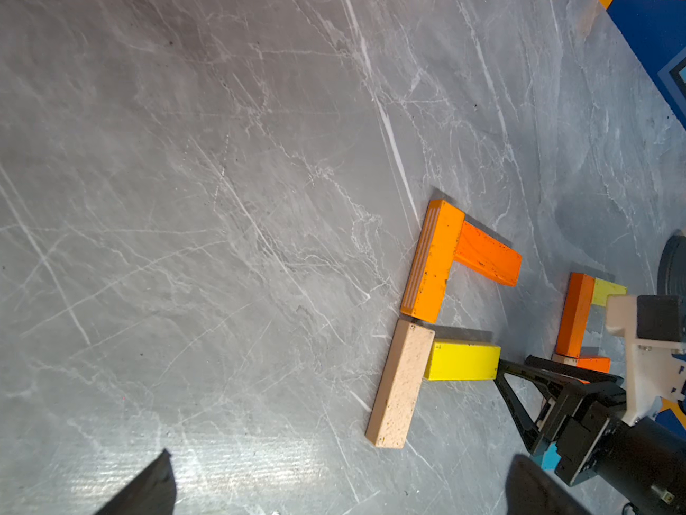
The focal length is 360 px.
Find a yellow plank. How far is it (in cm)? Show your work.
Location: (458, 360)
Edge pixels: (462, 341), (462, 380)
Span in the image = 380 - 341 = 39 px
True span ~ 3.2 cm
Distance = focal length * true span / span in the image = 360 * 3.2 / 39 = 29.5 cm
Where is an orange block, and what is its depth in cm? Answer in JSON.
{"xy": [483, 254], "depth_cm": 30.3}
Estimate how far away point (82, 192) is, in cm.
16.5
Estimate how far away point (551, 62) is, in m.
0.351
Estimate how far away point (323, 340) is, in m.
0.243
